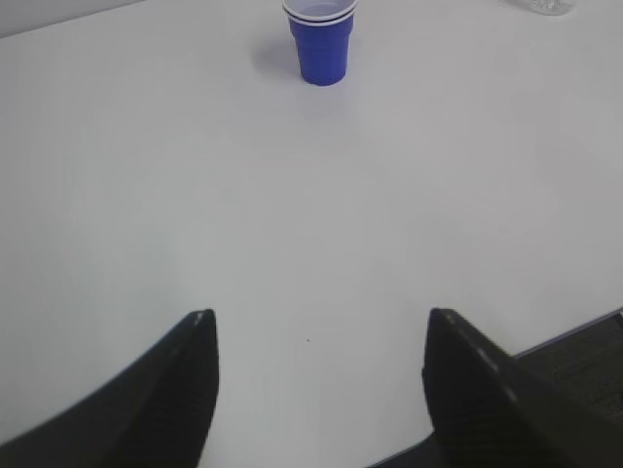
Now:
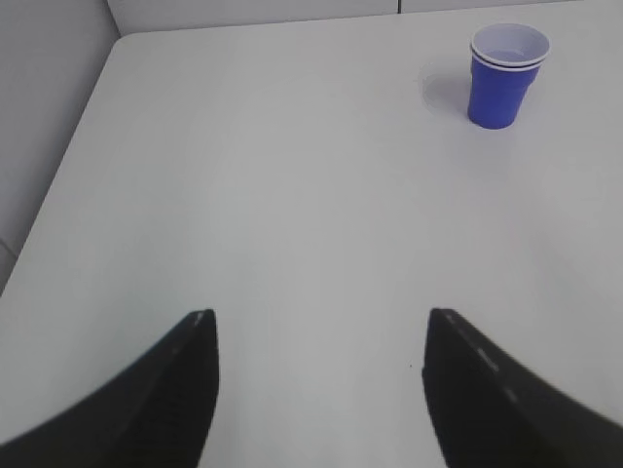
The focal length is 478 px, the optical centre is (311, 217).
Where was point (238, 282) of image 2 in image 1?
[111, 319]
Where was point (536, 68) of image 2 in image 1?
[351, 17]
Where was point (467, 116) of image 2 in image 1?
[302, 78]
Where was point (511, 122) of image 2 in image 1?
[343, 75]
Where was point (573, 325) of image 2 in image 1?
[443, 254]
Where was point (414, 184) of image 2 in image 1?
[269, 161]
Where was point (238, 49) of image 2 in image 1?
[38, 57]
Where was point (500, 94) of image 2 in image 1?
[325, 50]
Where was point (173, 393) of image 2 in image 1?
on the gripper
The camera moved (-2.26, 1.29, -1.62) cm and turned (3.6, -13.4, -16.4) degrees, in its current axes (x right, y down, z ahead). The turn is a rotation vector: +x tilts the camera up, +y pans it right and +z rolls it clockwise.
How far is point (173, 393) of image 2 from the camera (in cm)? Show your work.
Match in image 1: it moves with the camera, so can't triangulate
Estimated depth ≈ 8.9 cm
